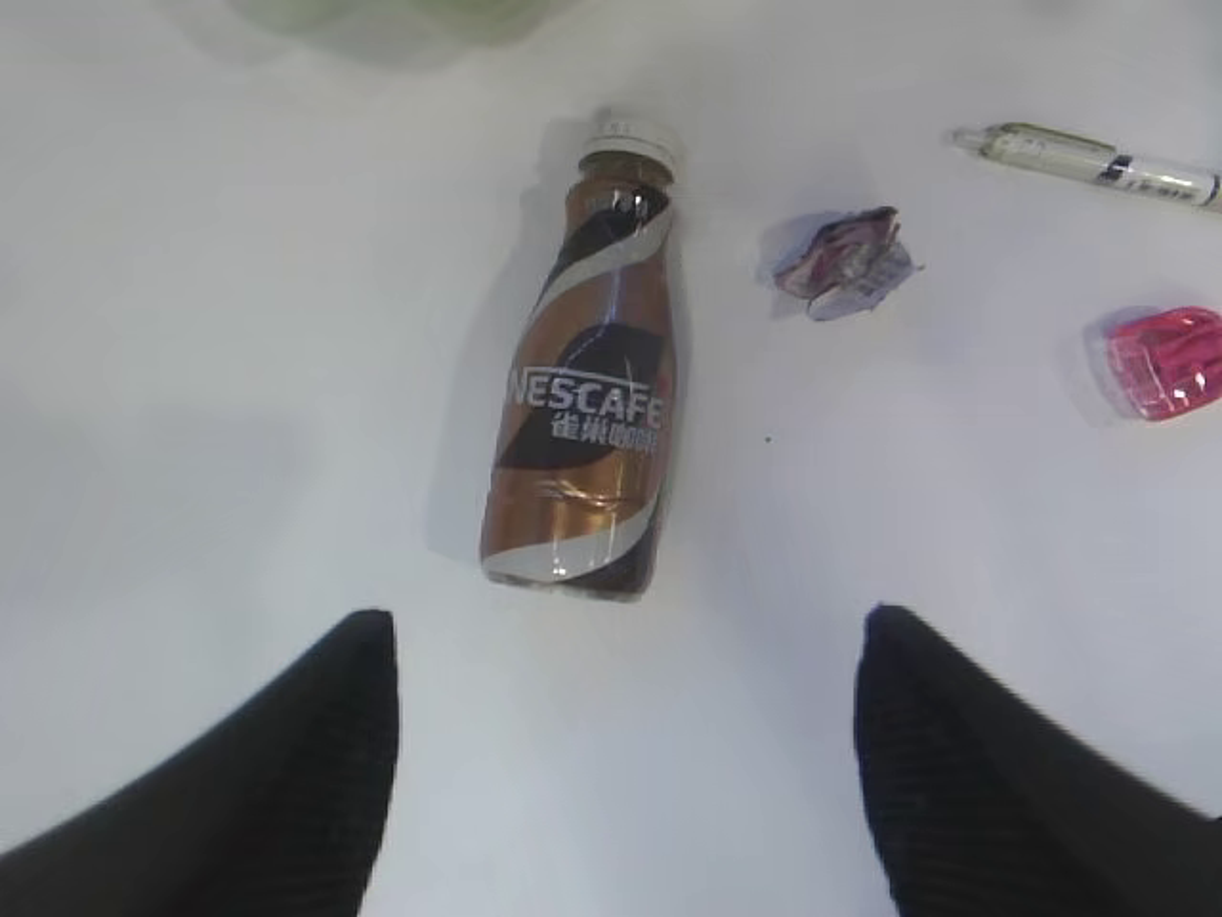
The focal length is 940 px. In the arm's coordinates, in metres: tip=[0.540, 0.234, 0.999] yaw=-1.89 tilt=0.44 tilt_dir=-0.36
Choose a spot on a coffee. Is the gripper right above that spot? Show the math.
Coffee: pixel (589, 428)
Where the gripper would land: (611, 570)
Error right in the picture ≈ -0.008 m
Error up in the picture ≈ 0.044 m
Picture right, in the arm's axes = (cos(yaw), sin(yaw)) = (cos(-1.89), sin(-1.89)) = (-0.314, -0.949)
Picture up, in the arm's axes = (-sin(yaw), cos(yaw)) = (0.949, -0.314)
Move = error right * picture right + error up * picture up = -0.008 * (-0.314, -0.949) + 0.044 * (0.949, -0.314) = (0.044, -0.006) m
Goal = tip + move = (0.540, 0.234) + (0.044, -0.006) = (0.584, 0.228) m
Length of the move = sqrt(0.044^2 + (-0.006)^2) = 0.044 m
Lined up (within 0.02 m)? 0.044 >= 0.02, so no
